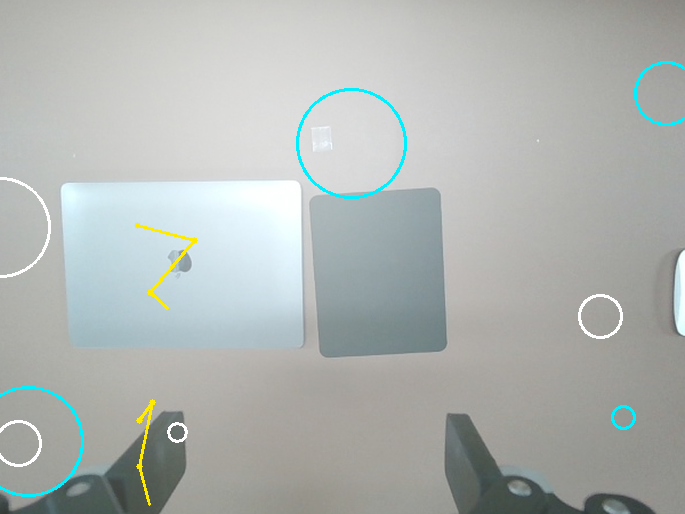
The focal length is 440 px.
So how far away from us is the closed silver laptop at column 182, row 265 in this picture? It's roughly 55.7cm from the lens.
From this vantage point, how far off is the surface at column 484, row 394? Its depth is about 56.9cm.
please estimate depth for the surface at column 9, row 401 The camera is 58.9cm from the surface at column 9, row 401.
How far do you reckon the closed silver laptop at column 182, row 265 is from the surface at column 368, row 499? I'd say 39.4cm.
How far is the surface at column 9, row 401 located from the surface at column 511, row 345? Roughly 66.7cm.
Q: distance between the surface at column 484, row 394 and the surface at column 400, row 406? Estimated: 11.0cm.
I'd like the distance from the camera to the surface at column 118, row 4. 53.9cm from the camera.
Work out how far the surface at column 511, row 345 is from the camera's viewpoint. Around 56.2cm.
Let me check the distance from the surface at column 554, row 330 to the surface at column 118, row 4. 67.9cm
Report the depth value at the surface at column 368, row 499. That's 58.6cm.
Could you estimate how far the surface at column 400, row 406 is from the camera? Looks like 57.3cm.
